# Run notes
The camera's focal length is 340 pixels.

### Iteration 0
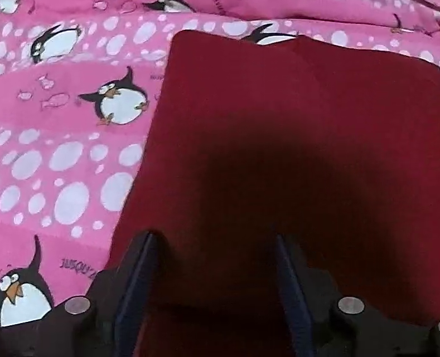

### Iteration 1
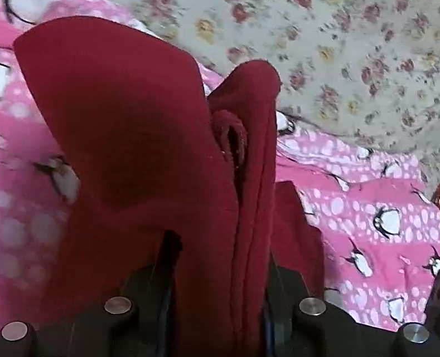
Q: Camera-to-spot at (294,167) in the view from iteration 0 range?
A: 14.3 centimetres
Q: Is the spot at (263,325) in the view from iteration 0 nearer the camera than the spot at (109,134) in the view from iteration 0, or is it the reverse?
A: the spot at (263,325) in the view from iteration 0
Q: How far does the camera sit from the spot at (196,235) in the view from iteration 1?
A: 8.7 centimetres
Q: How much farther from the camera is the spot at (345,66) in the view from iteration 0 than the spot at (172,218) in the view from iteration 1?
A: 10.6 centimetres
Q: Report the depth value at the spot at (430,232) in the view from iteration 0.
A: 13.1 centimetres
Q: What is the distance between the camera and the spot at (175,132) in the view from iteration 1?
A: 9.8 centimetres
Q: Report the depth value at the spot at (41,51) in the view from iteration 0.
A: 26.7 centimetres
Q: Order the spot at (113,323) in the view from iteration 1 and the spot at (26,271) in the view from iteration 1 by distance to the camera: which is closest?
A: the spot at (113,323) in the view from iteration 1
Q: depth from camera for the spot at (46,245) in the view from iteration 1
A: 21.1 centimetres
